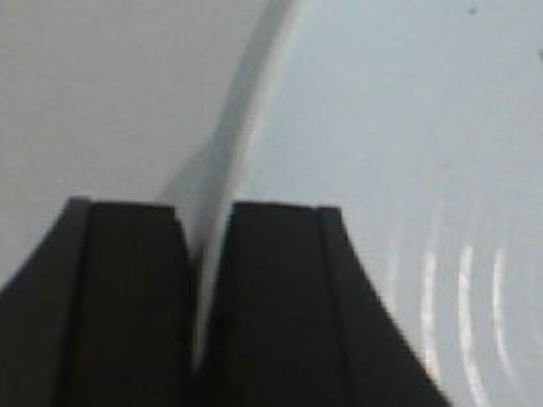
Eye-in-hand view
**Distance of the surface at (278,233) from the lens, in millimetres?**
About 110 millimetres from the camera.

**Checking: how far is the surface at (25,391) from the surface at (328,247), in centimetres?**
Roughly 3.9 centimetres.

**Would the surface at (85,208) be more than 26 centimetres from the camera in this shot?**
no

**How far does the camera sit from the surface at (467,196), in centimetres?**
Roughly 15.3 centimetres.

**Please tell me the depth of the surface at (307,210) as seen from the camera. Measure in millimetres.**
Its depth is about 116 millimetres.

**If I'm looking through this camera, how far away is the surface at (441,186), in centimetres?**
15.0 centimetres or so.

